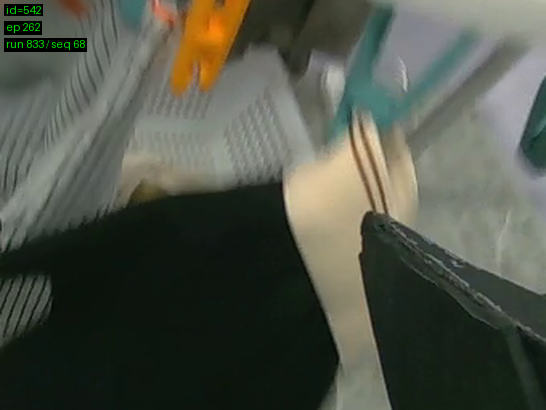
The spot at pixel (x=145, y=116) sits 66.2 centimetres from the camera.
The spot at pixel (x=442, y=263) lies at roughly 11.3 centimetres from the camera.
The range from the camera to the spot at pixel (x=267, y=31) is 57.9 centimetres.
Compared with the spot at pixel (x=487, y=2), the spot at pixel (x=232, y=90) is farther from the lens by 49.5 centimetres.
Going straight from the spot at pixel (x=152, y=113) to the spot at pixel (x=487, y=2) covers 52.5 centimetres.
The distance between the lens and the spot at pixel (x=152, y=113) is 66.6 centimetres.
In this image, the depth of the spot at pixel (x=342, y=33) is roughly 53.4 centimetres.
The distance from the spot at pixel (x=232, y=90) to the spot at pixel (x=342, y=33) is 17.6 centimetres.
